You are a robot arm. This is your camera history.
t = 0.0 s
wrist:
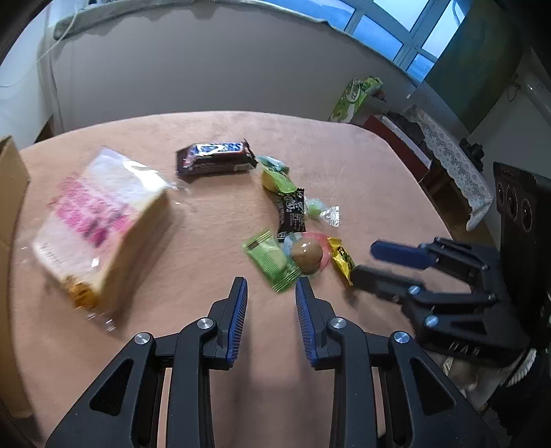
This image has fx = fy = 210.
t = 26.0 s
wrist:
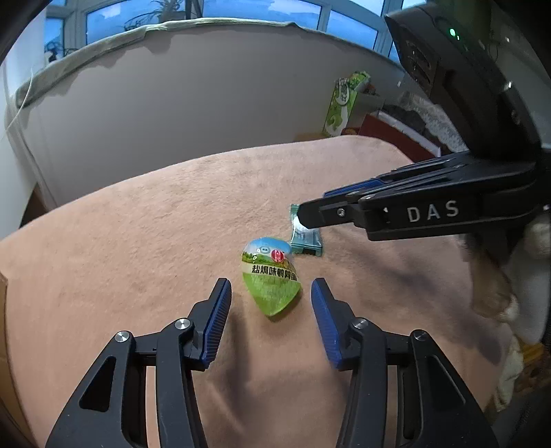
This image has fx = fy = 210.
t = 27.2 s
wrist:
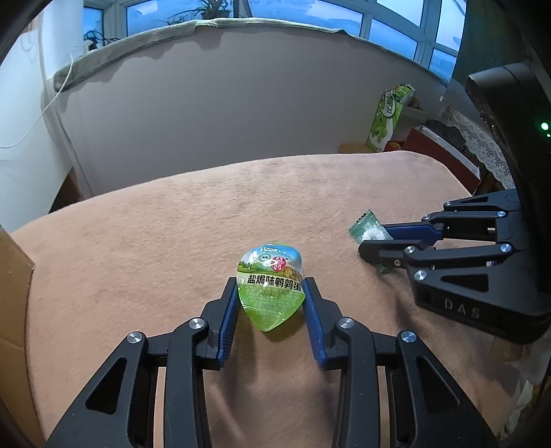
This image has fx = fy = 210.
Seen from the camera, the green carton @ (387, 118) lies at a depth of 25 inches.
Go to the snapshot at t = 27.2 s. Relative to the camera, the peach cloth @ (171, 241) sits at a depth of 6 inches.
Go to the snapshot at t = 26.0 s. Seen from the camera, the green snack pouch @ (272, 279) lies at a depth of 5 inches.
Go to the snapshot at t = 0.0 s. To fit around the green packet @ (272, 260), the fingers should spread 1 inch.
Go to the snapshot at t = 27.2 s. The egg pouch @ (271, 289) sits 4 inches from the camera.
